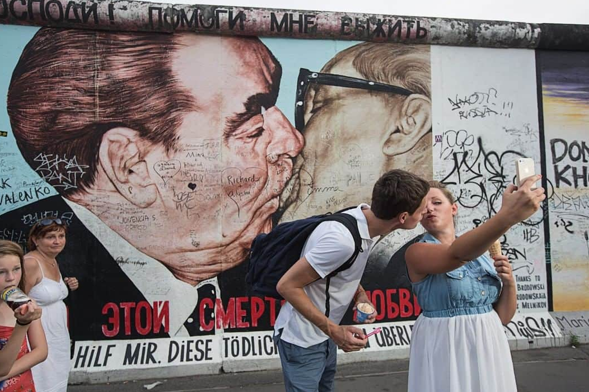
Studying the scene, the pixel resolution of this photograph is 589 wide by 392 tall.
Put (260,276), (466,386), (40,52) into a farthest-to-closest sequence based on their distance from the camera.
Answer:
(40,52) → (260,276) → (466,386)

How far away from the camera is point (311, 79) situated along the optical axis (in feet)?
19.8

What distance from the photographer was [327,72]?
20.0 feet

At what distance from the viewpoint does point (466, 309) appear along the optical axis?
7.56ft

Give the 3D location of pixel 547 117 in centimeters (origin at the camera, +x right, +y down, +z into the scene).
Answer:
(349, -108, 645)

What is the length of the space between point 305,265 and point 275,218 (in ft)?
11.7

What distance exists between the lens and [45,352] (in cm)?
252

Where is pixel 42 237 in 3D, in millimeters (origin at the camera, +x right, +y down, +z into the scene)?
(-1973, 329, 3682)

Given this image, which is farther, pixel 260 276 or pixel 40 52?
pixel 40 52

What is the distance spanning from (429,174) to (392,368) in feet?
8.21

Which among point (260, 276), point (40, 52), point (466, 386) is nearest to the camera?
point (466, 386)

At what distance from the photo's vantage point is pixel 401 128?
20.2 ft

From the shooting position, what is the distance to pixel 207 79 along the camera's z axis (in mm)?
5835

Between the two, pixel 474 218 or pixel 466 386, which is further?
pixel 474 218

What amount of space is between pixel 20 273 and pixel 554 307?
630 centimetres

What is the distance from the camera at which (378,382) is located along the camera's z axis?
4.84 metres

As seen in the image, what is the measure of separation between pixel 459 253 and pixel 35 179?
5.12 metres

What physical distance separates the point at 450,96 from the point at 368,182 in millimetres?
1667

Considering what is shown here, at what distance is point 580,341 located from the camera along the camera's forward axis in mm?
5917

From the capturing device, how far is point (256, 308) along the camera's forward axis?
18.7ft

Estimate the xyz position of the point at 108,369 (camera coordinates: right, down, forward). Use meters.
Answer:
(-2.02, 1.88, 5.09)

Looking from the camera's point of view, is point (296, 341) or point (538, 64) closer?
point (296, 341)

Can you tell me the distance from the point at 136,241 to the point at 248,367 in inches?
77.6
